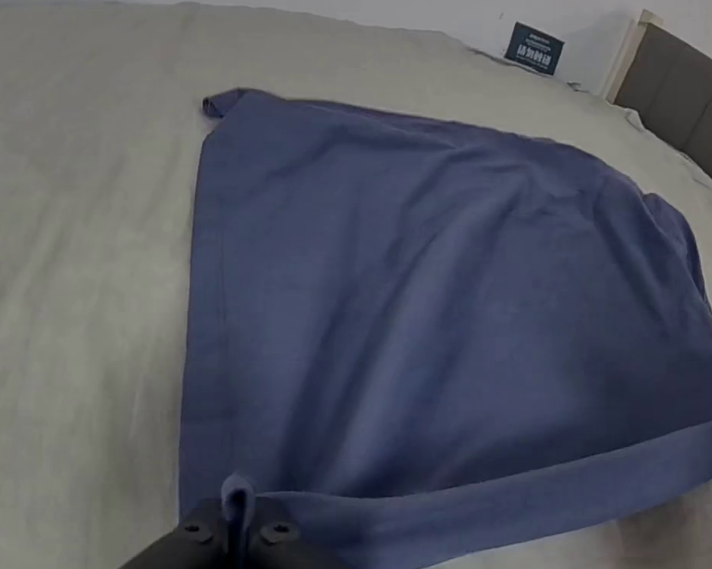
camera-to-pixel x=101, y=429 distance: 16cm
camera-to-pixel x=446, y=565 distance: 18cm
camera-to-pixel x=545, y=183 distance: 43cm
